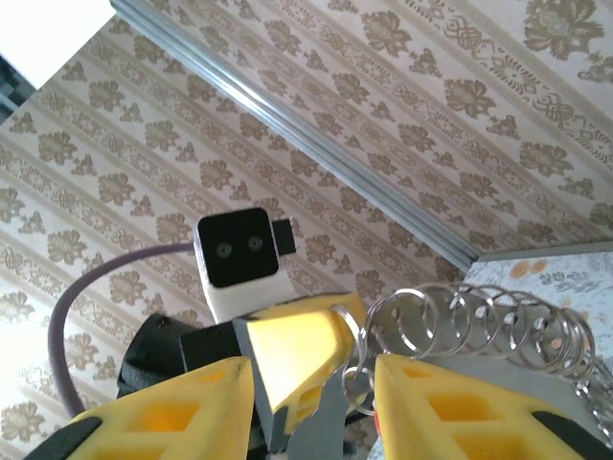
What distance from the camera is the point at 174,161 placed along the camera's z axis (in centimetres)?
77.0

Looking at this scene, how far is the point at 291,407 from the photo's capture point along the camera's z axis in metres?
0.135

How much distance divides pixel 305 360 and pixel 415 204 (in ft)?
2.438

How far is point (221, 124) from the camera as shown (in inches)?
31.48

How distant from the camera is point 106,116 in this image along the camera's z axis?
751 millimetres

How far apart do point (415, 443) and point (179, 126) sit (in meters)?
0.814

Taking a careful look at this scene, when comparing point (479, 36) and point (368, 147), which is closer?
point (479, 36)

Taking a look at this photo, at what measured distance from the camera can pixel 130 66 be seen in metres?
0.772

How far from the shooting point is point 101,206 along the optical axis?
727 millimetres

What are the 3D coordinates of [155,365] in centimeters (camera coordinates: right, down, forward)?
(-10.1, 8.9, 24.5)

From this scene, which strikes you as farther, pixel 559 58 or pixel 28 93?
pixel 28 93

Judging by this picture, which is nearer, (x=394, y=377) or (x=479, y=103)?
(x=394, y=377)

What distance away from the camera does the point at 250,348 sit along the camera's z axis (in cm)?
15.0

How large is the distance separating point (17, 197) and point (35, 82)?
1.860 metres

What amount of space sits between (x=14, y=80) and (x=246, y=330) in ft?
10.558

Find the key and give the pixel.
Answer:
(379, 423)

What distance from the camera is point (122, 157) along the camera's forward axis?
74.7cm

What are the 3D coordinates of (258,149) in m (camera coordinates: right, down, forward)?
(-0.111, -0.172, 0.810)
